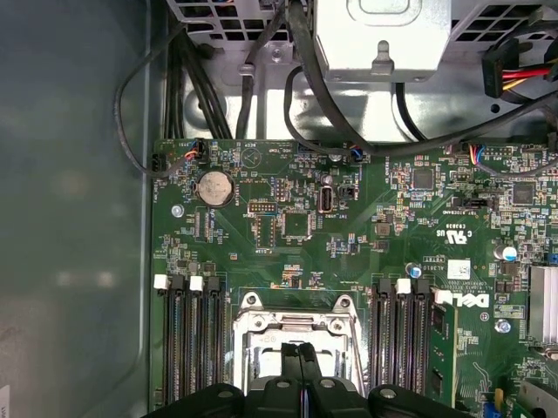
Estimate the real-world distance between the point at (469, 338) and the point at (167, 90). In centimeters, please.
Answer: ~24.2 centimeters
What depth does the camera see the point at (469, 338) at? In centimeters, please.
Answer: ~20.2 centimeters
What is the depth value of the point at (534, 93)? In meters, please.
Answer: ~0.210 meters
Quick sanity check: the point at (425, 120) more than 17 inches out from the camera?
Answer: No
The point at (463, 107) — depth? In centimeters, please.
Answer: ~21.4 centimeters
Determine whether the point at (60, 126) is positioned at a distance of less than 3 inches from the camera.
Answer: No
